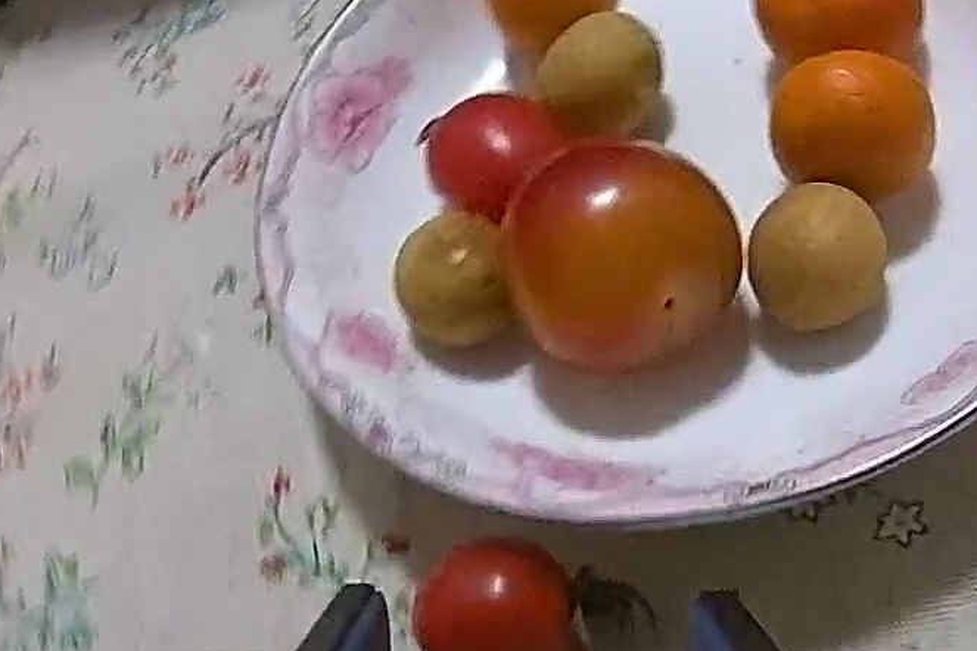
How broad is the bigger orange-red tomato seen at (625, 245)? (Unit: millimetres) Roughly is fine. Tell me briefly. Width-wise, the bigger orange-red tomato seen at (625, 245) comes in at 41 mm.
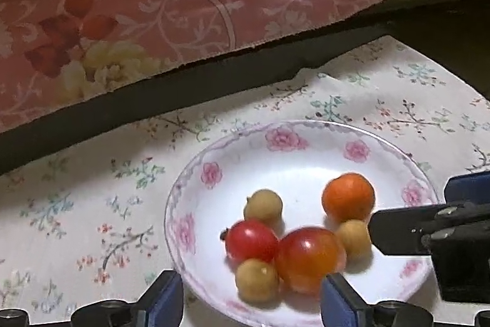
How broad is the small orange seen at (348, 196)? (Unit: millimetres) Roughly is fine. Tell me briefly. Width-wise, the small orange seen at (348, 196) comes in at 36 mm.
